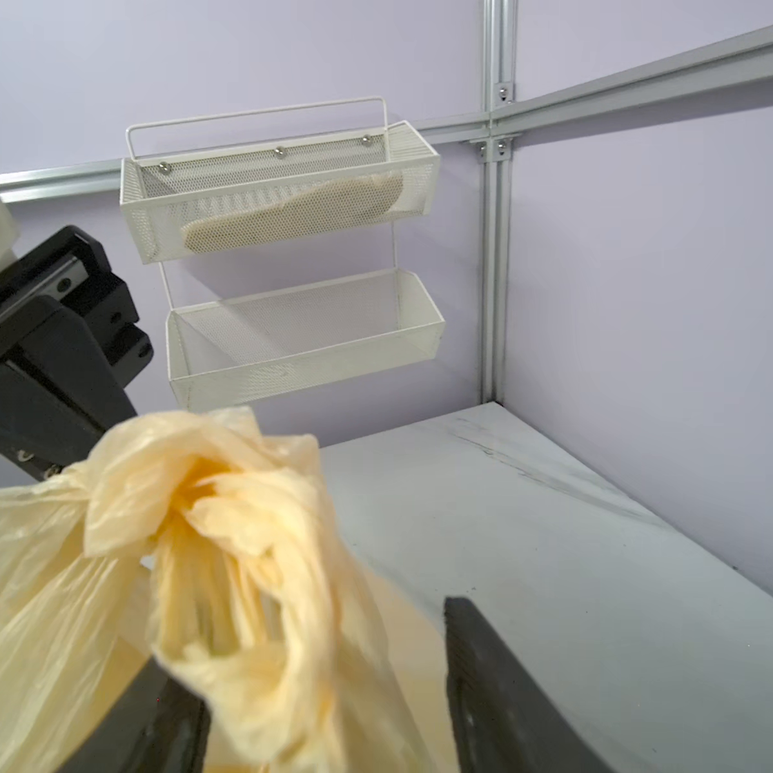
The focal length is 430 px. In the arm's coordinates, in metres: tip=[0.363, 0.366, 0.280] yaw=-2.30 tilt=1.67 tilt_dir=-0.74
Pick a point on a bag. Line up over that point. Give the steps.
Bag: pixel (265, 626)
Spot straight below the gripper: (319, 622)
Gap right in the picture ≈ -0.008 m
Gap up in the picture ≈ -0.010 m
Picture right, in the arm's axes = (cos(yaw), sin(yaw)) = (cos(-2.30), sin(-2.30)) = (-0.666, -0.746)
Picture up, in the arm's axes = (-sin(yaw), cos(yaw)) = (0.746, -0.666)
Move = gap right × picture right + gap up × picture up = -0.008 × (-0.666, -0.746) + (-0.010) × (0.746, -0.666) = (-0.002, 0.013) m
Goal = tip + move = (0.363, 0.366) + (-0.002, 0.013) = (0.361, 0.379) m
Distance to move = √((-0.002)² + 0.013²) = 0.013 m
Lined up before the move (within 0.02 m)? 0.013 < 0.02, so yes
